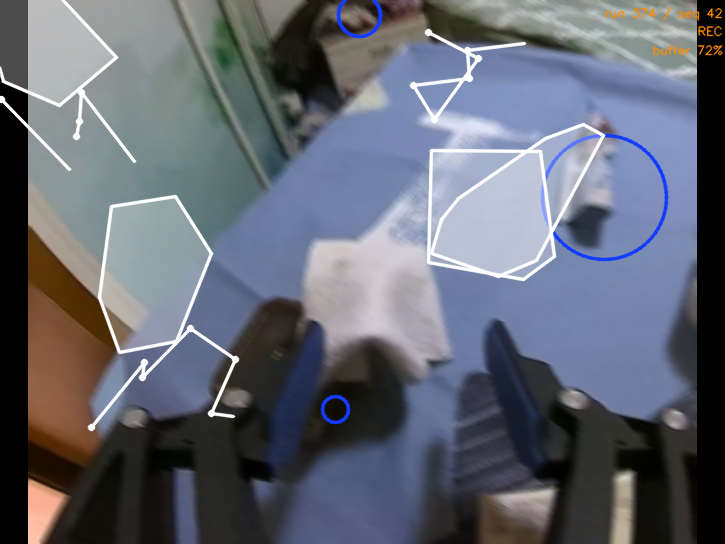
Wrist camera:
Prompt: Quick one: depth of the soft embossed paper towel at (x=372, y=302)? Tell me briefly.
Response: It's 0.157 m away.

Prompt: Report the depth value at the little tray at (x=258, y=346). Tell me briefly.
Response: Somewhere near 0.186 m.

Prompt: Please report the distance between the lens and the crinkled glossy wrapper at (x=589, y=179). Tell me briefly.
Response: That's 0.197 m.

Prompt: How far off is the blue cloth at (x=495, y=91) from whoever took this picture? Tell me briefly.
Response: I'd estimate 0.325 m.

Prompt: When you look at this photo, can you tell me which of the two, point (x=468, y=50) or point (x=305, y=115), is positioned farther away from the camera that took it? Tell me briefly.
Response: That's point (x=305, y=115).

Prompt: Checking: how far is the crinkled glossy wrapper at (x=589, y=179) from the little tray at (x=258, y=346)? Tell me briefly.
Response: About 0.227 m, straight-line.

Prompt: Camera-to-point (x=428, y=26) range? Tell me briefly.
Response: 1.586 m, roughly.

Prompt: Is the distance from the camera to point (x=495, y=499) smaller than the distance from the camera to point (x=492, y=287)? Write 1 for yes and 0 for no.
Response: 1

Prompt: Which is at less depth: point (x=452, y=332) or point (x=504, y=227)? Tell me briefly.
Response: Point (x=452, y=332) is closest.

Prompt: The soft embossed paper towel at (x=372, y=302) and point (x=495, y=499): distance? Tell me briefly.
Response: Just about 0.097 m.

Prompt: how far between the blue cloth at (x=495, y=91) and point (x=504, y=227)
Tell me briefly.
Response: Just about 0.196 m.

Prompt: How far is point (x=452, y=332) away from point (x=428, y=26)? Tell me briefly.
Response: Around 1.957 m.

